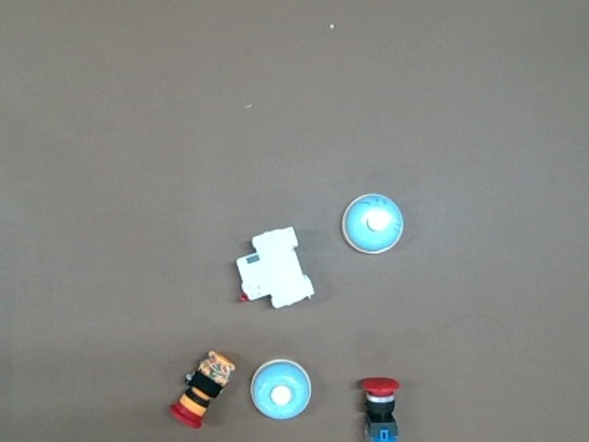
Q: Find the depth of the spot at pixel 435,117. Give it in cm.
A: 63.6 cm, roughly.
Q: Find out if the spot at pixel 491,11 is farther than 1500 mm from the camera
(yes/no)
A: No.
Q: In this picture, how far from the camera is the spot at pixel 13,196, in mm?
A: Approximately 615 mm.
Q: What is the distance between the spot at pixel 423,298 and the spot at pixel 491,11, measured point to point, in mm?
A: That's roughly 327 mm.
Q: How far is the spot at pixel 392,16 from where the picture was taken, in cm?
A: Its depth is about 64.5 cm.
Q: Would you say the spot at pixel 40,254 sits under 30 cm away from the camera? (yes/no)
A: No.
